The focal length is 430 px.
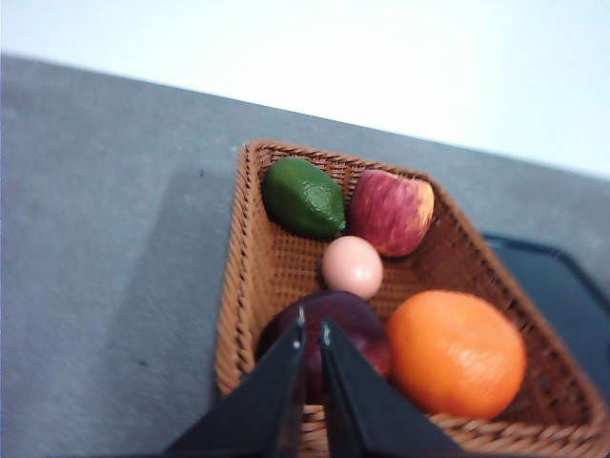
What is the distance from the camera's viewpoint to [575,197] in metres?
0.71

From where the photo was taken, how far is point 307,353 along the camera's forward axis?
7.62 inches

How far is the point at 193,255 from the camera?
1.105 ft

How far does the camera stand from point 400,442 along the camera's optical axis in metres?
0.07

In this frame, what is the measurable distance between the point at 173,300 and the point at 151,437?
0.320ft

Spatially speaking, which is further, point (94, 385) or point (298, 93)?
point (298, 93)

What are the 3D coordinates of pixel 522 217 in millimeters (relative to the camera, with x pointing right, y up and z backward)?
(274, 15, -581)

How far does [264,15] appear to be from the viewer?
2.071ft

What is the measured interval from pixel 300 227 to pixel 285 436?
0.28 m

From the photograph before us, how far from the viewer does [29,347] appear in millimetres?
236

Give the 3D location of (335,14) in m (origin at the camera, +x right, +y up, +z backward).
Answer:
(0.028, 0.315, -0.642)

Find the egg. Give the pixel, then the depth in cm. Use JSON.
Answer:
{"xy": [354, 267], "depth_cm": 29.7}

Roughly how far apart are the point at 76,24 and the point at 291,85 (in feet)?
1.02

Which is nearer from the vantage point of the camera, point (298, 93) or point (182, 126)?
point (182, 126)

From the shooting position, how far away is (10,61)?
0.58 metres

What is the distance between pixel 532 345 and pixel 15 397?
281mm

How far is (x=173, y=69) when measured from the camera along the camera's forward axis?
65.6cm

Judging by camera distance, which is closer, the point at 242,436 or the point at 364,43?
the point at 242,436
